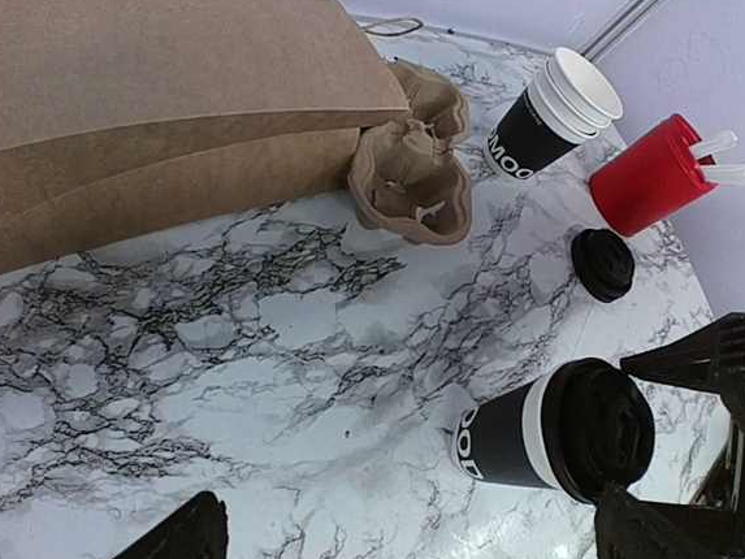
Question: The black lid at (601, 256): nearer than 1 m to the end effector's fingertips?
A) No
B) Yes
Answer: B

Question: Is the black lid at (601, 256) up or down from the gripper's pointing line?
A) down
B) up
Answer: A

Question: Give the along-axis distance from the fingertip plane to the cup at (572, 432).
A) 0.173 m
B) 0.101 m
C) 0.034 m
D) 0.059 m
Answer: B

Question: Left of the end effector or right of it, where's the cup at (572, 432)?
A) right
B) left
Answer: A

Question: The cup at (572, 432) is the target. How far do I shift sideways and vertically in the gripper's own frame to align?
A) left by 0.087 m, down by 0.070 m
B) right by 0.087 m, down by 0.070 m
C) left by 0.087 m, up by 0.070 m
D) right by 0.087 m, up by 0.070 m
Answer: B

